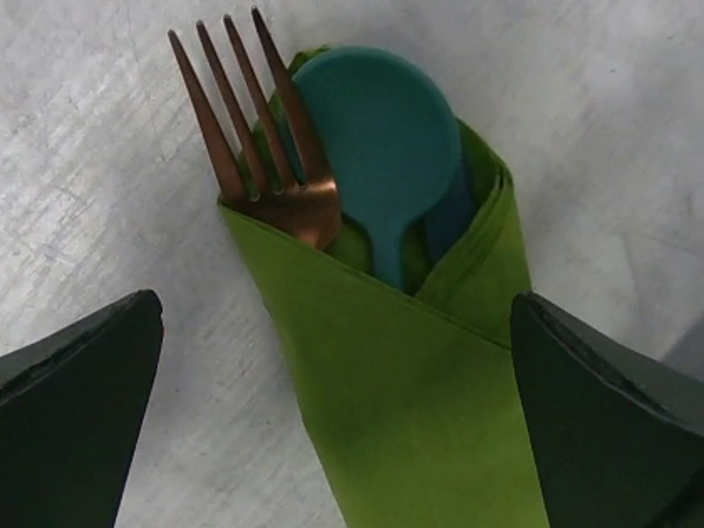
1. Of pixel 61,334 and pixel 79,44, which lies nearer to the camera?
pixel 61,334
2. If I drew a straight line from pixel 232,171 to pixel 450,98, how long would it be, in centimetres? Roughly is fine.
6
3. What is the depth value of pixel 232,171, in centimetres? Roughly is fine.
16
4. is pixel 376,473 closer than 32 centimetres to the camera
Yes
